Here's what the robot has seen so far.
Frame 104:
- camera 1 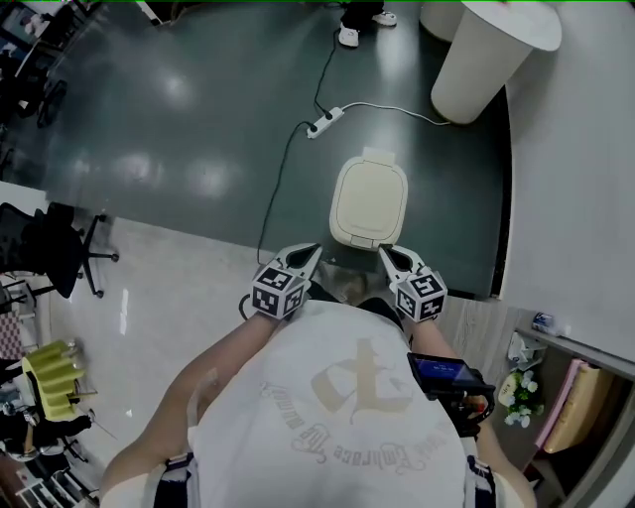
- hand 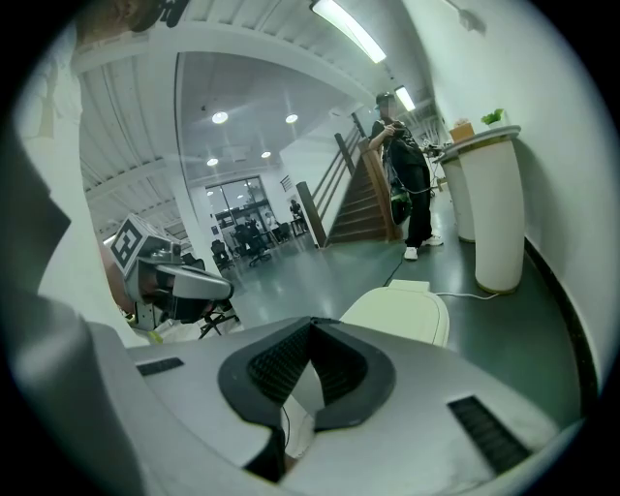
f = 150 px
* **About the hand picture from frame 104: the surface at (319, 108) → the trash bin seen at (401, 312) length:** 6.94 metres.
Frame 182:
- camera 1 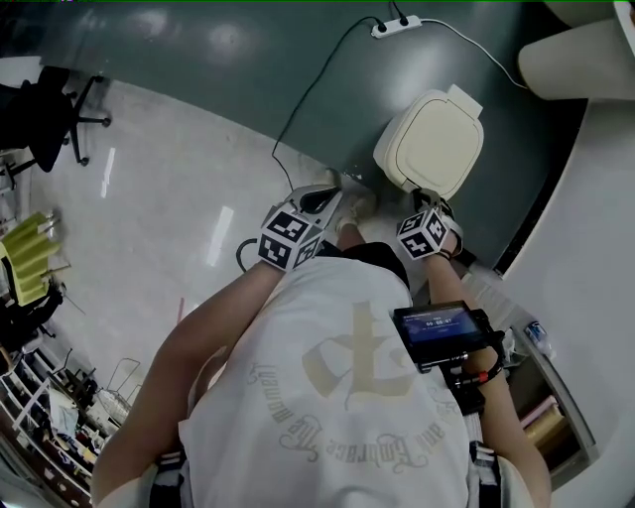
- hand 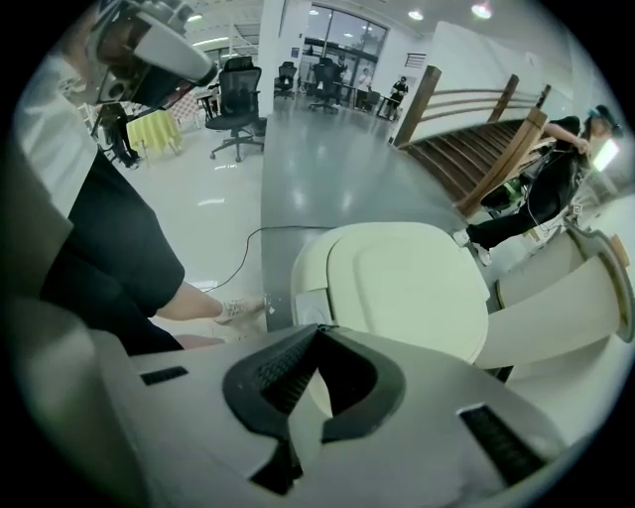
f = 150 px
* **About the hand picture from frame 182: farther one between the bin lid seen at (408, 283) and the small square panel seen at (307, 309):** The bin lid.
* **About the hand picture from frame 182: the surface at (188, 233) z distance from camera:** 1.06 metres.
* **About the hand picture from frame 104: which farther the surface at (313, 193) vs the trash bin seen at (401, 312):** The surface at (313, 193).
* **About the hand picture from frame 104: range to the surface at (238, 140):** 5.11 metres.
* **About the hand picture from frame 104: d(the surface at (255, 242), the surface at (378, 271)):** 3.34 metres.
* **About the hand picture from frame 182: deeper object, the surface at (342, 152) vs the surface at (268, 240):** The surface at (342, 152).
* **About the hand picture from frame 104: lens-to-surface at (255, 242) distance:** 3.83 metres.
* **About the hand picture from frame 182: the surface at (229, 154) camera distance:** 1.69 metres.
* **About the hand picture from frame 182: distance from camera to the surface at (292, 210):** 0.77 metres.
